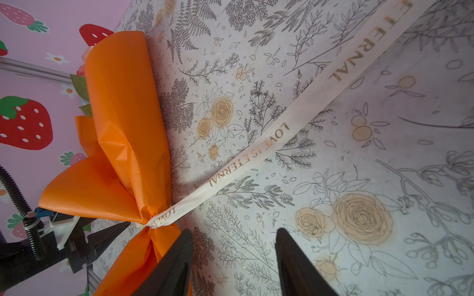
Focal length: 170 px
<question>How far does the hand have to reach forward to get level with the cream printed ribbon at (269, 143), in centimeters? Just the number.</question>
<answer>10.4</answer>
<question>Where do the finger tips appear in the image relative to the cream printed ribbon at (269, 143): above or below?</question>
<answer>below</answer>
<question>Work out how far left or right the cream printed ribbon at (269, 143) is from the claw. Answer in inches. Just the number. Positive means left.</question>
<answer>-1.6</answer>
